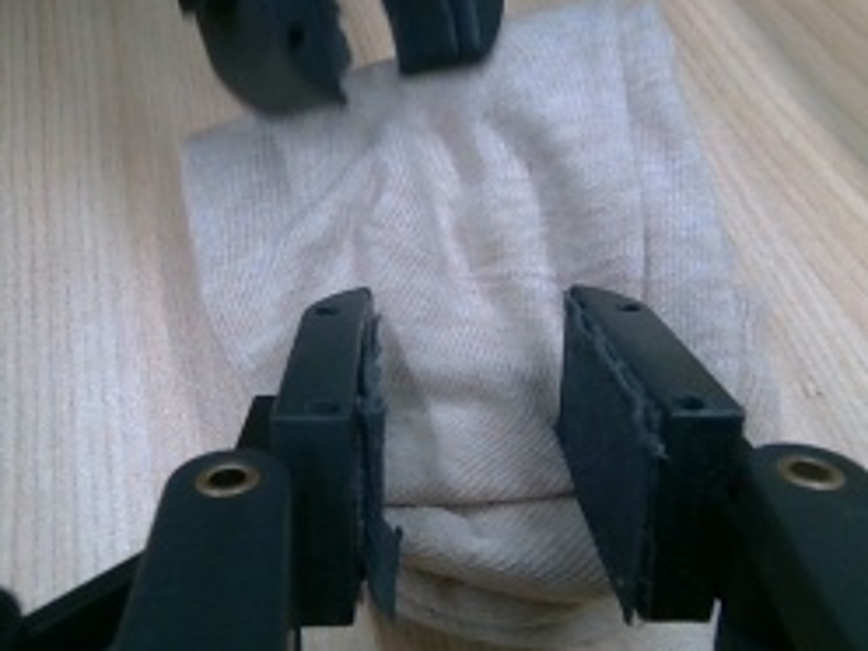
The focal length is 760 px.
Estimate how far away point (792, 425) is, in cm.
11.7
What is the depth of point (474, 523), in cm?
8.9
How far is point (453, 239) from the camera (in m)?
0.10
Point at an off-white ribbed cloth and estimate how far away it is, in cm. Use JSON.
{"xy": [502, 183], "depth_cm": 10.6}
